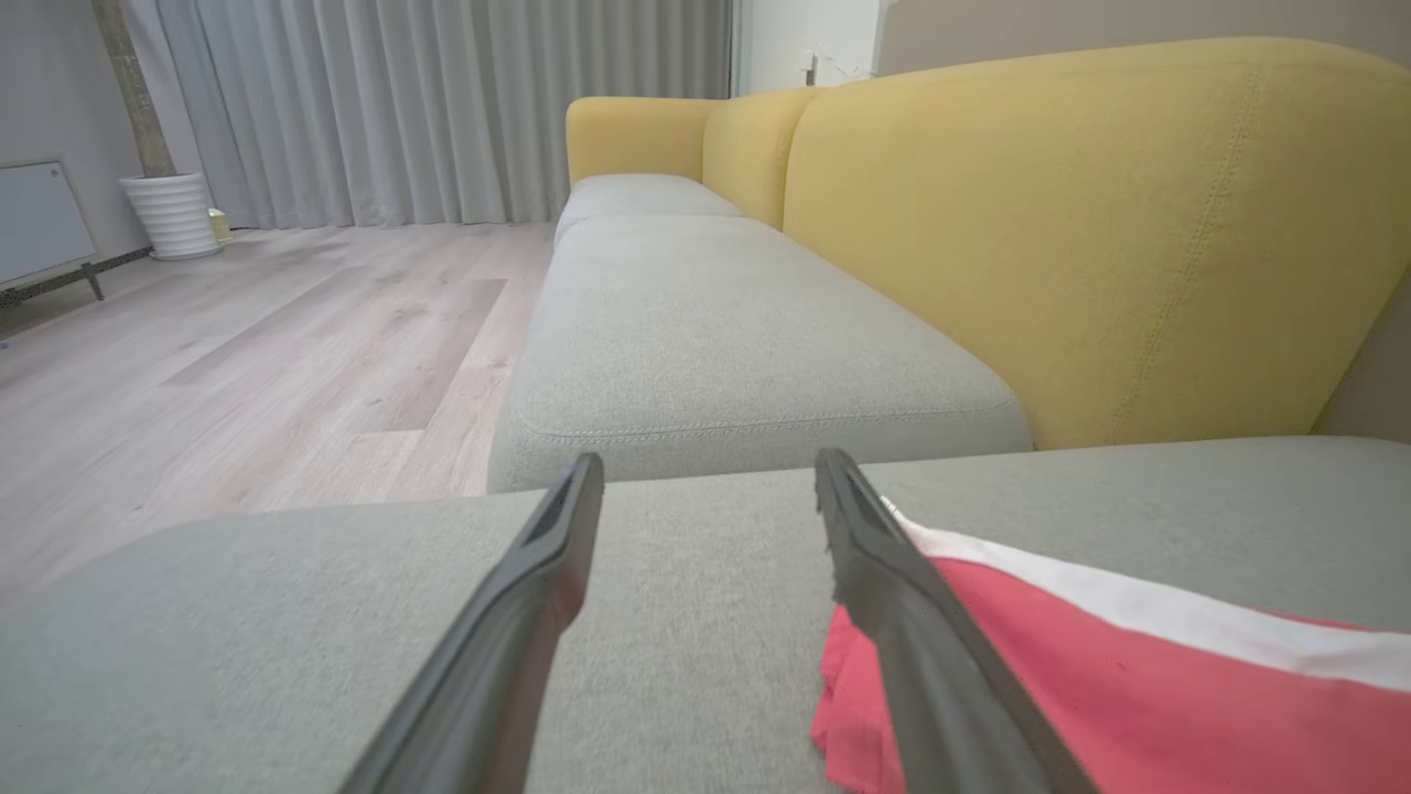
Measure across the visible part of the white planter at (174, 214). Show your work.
Physical size ~ 27.6 cm
Edge pixels: (142, 222), (206, 207)
Size in pixels = sqrt((206 - 142)**2 + (222 - 207)**2) = 66 px
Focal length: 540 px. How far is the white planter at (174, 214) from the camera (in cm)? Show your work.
Depth = focal length * physical size / size in pixels = 540 * 27.6 / 66 = 225.8 cm
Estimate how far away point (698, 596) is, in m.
0.26
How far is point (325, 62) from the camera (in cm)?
283.7
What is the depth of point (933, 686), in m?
0.06
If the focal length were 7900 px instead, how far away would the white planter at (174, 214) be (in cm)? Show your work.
Depth = focal length * physical size / size in pixels = 7900 * 27.6 / 66 = 3303.6 cm
